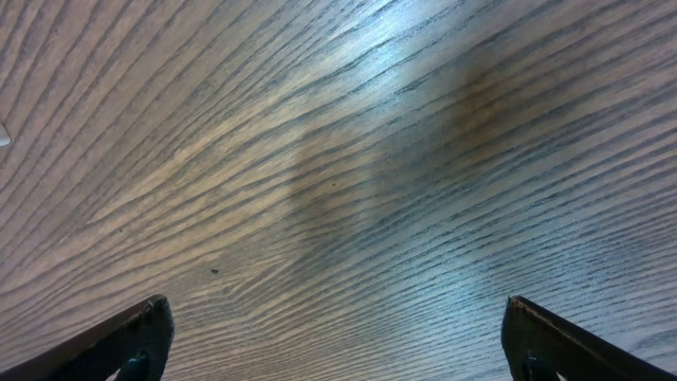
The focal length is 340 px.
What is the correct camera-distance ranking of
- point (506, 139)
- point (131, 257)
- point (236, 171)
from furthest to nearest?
point (131, 257) → point (236, 171) → point (506, 139)

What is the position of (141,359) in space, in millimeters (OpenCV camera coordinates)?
(-47, 41, 82)

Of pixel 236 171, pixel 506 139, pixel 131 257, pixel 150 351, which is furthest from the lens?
pixel 131 257

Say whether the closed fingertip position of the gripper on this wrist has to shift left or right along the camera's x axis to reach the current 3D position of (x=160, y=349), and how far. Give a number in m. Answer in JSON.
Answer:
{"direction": "left", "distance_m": 0.046}

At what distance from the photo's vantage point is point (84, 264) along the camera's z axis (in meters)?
0.215

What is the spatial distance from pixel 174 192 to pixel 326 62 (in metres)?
0.103

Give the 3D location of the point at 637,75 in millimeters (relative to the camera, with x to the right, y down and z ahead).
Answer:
(96, -36, 108)

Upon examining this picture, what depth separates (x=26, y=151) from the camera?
193mm

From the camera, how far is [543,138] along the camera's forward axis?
0.121 m

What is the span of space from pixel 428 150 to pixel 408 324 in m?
0.086

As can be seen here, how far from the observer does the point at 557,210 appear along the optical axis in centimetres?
12.8

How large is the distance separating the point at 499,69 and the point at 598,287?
9.5 centimetres

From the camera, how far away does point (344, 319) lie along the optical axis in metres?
0.175

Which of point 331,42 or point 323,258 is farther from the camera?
point 323,258

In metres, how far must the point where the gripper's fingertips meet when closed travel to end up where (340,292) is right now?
0.076

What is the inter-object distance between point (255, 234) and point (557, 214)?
0.131m

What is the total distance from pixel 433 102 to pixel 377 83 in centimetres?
2.2

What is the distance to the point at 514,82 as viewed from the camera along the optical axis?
0.385 feet

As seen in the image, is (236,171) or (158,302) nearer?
(158,302)

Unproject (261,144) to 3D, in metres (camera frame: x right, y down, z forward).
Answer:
(-0.033, -0.020, 0.152)

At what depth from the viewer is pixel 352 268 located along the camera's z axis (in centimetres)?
16.2

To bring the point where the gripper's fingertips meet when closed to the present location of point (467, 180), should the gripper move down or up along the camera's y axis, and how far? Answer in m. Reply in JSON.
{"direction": "up", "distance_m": 0.038}

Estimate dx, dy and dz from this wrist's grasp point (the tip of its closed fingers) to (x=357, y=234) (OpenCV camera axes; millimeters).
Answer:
(10, -14, 60)

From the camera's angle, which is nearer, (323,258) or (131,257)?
(323,258)

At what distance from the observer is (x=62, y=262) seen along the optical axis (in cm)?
22.0

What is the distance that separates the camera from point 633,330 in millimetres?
137

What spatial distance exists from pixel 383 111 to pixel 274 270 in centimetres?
9.7
